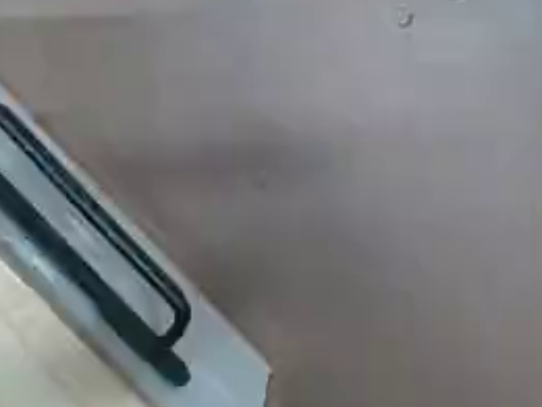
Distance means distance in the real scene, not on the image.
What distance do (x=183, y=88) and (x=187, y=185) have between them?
6.9 cm

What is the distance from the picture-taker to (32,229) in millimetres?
416

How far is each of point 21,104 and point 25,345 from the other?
0.783 feet

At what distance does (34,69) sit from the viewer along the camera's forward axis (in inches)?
22.36

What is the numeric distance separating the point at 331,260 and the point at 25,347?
0.837ft

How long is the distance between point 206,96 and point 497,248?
0.768 ft

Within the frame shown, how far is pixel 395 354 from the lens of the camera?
59.0cm

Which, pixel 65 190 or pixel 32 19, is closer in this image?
pixel 65 190

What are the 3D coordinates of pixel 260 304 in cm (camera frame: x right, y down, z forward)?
(-0.7, 7.4, 58.8)

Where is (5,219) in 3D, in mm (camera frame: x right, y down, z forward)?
(-133, 8, 408)

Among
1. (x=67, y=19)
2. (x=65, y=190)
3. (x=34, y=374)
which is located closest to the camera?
(x=34, y=374)

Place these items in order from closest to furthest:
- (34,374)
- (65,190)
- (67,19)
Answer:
(34,374) → (65,190) → (67,19)

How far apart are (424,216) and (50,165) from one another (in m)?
0.269

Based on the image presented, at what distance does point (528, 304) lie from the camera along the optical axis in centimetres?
57.9

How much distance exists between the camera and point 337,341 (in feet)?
1.936

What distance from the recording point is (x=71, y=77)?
568 millimetres

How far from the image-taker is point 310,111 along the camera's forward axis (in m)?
0.564

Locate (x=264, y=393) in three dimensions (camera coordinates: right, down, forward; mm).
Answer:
(-4, 129, 543)

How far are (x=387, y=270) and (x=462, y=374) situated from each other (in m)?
0.098

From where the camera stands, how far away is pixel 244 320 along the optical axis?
590 millimetres

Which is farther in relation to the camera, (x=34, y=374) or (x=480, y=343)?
(x=480, y=343)

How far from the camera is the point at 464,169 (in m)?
0.565
